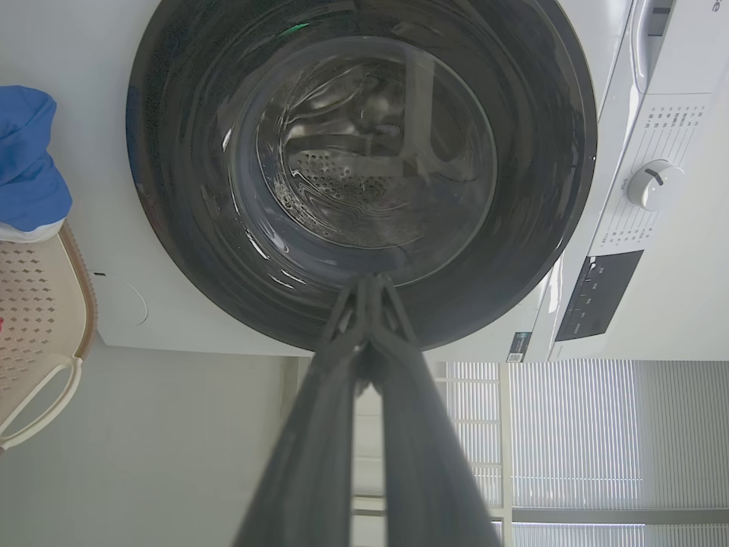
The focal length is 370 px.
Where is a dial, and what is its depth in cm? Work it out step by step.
Location: (657, 181)
Edge pixels: (639, 206), (669, 163)
Span in the image = sqrt((669 - 639)^2 + (206 - 163)^2) = 52 px
True span: about 5.8 cm
Depth = focal length * true span / span in the image = 370 * 5.8 / 52 = 41.3 cm
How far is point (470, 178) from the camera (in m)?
0.447
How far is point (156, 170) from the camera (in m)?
0.409
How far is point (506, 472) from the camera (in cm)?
178.9
